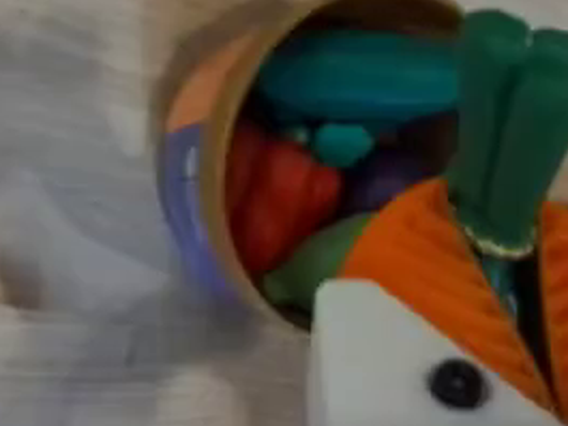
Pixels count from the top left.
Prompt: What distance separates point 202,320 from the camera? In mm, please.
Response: Maybe 366 mm.

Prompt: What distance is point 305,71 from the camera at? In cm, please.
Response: It's 32.1 cm away.

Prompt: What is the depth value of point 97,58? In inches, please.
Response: Roughly 13.6 in.

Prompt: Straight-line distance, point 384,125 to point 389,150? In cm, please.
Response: Best guess: 1.9 cm.

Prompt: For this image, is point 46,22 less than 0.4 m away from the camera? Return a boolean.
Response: true

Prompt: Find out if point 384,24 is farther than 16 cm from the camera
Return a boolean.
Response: true

